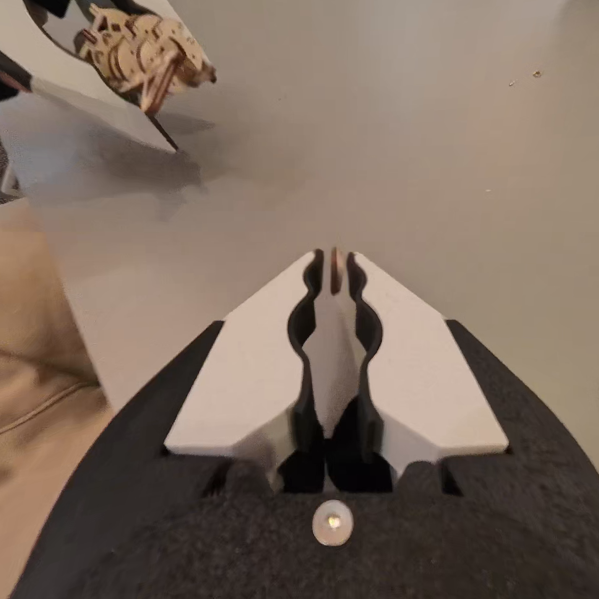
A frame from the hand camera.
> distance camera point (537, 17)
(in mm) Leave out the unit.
245
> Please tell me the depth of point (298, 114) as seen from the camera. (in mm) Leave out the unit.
241
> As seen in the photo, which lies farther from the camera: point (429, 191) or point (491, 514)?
point (429, 191)
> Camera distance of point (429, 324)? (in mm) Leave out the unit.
89
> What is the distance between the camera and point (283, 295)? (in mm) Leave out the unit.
107
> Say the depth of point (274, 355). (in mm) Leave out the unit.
85
